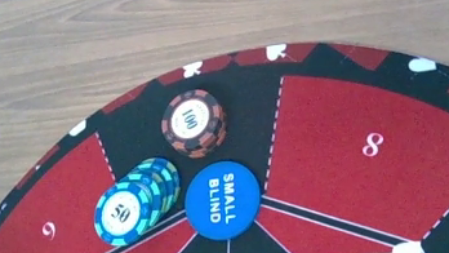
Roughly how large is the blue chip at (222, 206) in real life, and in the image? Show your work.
True span: about 4.8 cm
Opposite edges: (222, 161), (222, 239)
Apparent span = 239 - 161 = 78 px
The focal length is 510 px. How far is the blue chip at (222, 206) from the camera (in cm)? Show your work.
Depth = focal length * true span / apparent span = 510 * 4.8 / 78 = 31.4 cm
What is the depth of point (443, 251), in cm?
25.3
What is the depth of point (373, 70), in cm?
29.6
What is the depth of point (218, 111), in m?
0.311
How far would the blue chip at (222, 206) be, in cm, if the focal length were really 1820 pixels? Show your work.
Depth = focal length * true span / apparent span = 1820 * 4.8 / 78 = 112.0 cm
